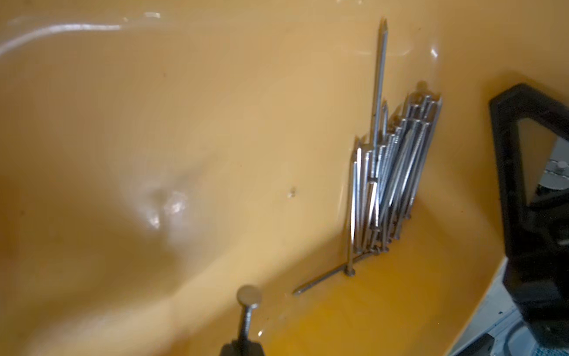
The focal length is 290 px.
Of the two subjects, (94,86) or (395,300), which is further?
(395,300)

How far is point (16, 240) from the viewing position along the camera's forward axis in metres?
0.072

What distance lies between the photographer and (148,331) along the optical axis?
0.397 feet

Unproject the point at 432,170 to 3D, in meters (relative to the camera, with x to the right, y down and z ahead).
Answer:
(0.096, -0.004, 0.209)

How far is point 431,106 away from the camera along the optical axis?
0.188m

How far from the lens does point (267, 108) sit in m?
0.117

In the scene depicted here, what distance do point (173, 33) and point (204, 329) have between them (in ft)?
0.401

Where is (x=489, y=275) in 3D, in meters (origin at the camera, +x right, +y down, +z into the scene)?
(0.118, 0.054, 0.187)

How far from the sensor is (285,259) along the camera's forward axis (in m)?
0.156

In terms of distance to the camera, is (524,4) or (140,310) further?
(524,4)

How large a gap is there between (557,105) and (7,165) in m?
0.219

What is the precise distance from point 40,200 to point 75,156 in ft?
0.048

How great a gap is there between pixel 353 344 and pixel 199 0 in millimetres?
166

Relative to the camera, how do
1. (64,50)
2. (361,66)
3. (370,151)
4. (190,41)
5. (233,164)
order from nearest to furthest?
1. (64,50)
2. (190,41)
3. (233,164)
4. (361,66)
5. (370,151)

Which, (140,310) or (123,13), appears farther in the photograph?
(140,310)

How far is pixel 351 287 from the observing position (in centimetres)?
18.9

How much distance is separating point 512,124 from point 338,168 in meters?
0.092

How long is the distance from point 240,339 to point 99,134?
0.233 ft

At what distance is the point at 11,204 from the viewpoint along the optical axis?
0.223 feet

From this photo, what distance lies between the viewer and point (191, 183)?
10.7cm

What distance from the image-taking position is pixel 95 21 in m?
0.071

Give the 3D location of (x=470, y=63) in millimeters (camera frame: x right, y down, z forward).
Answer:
(99, -57, 175)

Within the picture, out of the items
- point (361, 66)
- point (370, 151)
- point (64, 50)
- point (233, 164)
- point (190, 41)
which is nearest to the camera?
point (64, 50)
